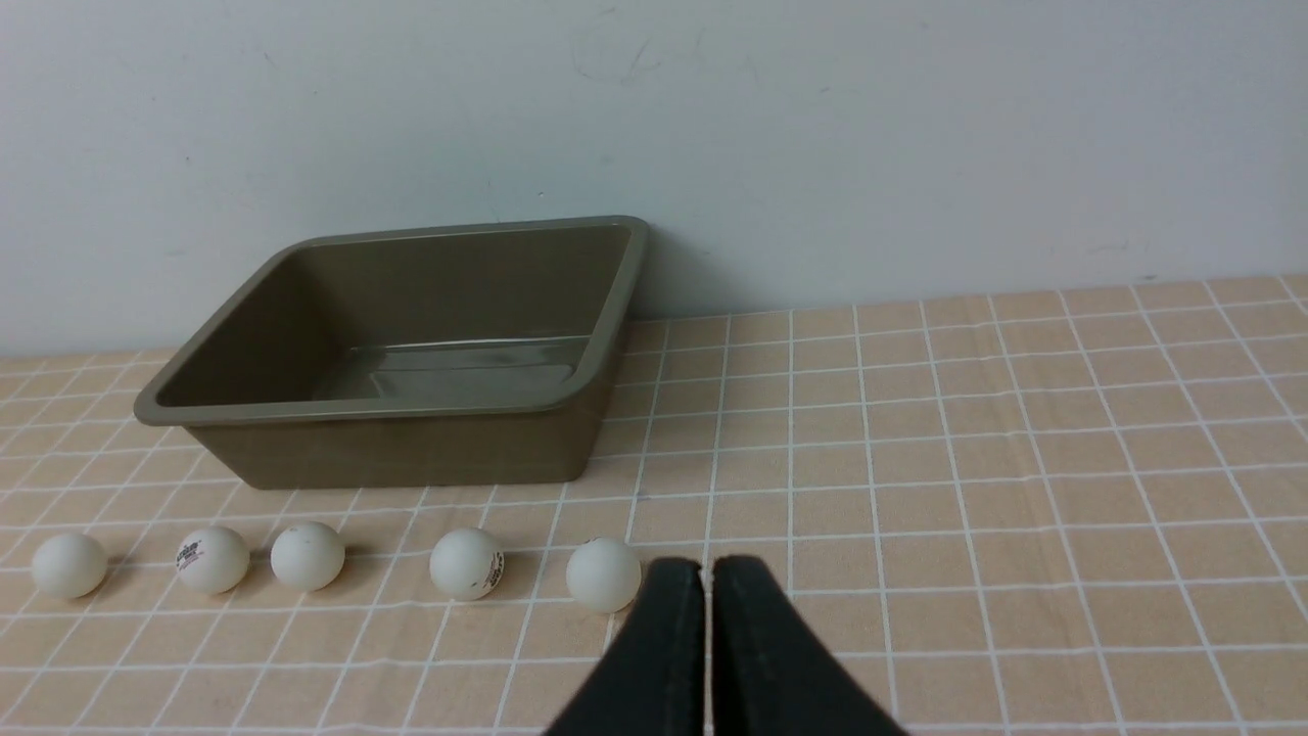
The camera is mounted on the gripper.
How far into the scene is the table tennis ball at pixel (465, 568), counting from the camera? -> 50.2 cm
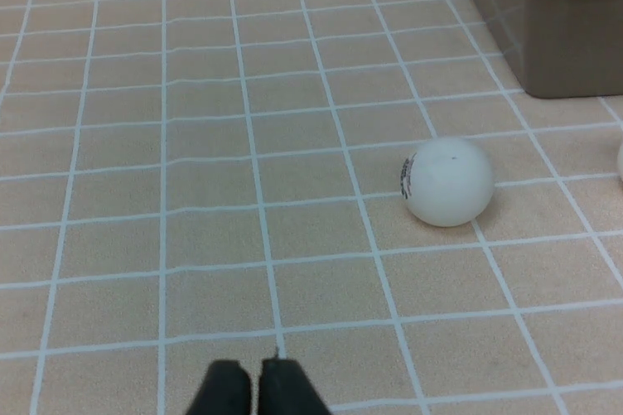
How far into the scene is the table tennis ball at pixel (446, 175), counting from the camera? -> 32.0 cm
